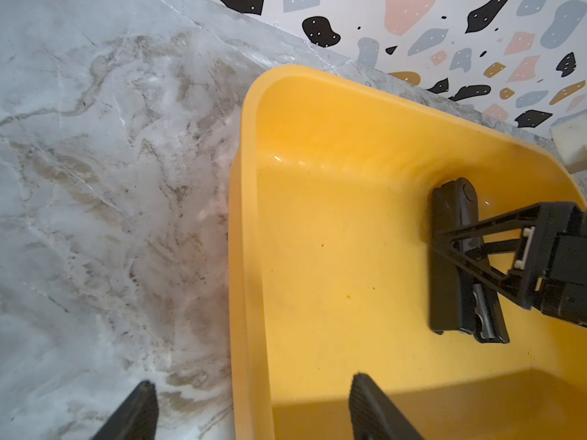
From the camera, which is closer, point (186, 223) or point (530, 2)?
point (186, 223)

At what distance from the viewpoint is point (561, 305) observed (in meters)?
0.20

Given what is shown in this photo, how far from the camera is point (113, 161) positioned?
0.17m

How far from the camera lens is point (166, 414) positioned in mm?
147

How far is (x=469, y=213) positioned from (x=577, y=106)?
40.7 cm

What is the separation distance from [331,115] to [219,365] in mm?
167

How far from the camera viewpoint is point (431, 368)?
243 mm

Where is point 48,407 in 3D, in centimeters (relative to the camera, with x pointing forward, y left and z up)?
(12.3, 11.8, -8.4)

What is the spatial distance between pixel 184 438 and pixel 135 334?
2.29 inches

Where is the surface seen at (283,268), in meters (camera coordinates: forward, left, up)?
(0.199, 0.008, -0.031)

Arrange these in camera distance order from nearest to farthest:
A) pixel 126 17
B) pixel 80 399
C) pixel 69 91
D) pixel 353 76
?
pixel 80 399
pixel 69 91
pixel 126 17
pixel 353 76

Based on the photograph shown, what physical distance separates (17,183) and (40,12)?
0.404ft

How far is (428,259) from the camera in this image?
28.2cm

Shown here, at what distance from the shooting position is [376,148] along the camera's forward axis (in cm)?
24.8

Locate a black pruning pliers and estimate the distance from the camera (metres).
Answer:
(454, 209), 0.281 metres

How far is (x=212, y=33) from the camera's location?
0.26 m

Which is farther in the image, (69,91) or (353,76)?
(353,76)

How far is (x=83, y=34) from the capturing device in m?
0.19
